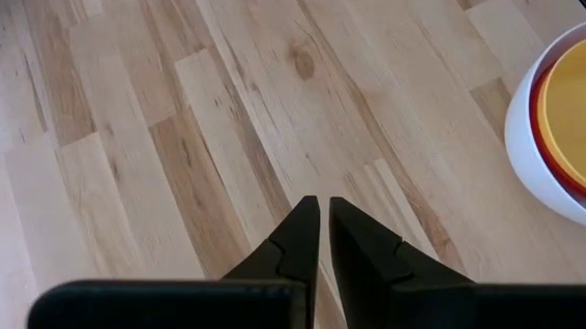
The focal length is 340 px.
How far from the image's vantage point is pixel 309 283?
0.062 metres

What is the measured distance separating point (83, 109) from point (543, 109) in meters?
0.377

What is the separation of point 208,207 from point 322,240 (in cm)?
10.0

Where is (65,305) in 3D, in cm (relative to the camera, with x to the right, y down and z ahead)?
(-2.3, 1.5, 3.4)

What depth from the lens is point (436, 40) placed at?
30.3cm

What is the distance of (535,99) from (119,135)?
1.106 ft

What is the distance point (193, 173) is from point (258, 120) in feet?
0.242

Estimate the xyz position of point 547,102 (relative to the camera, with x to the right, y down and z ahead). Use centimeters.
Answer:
(19.9, -4.8, 25.8)

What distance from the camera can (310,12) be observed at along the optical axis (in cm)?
31.9

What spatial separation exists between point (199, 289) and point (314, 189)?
25.0 centimetres

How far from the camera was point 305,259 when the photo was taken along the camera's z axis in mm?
66

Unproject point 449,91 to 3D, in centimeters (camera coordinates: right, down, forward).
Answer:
(13.8, -6.4, 29.2)

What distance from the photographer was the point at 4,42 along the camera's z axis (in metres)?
0.339

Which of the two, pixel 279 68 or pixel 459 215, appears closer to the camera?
pixel 459 215

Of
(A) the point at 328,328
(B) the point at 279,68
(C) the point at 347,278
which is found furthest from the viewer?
(B) the point at 279,68

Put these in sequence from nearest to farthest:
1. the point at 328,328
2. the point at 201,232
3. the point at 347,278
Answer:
the point at 347,278 → the point at 328,328 → the point at 201,232

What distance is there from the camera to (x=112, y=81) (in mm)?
320

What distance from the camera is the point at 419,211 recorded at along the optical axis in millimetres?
273

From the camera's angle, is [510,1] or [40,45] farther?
[40,45]

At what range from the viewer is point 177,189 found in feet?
0.959

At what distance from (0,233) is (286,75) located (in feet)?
0.955

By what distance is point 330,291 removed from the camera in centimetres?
26.6

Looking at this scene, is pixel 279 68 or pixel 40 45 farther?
pixel 40 45
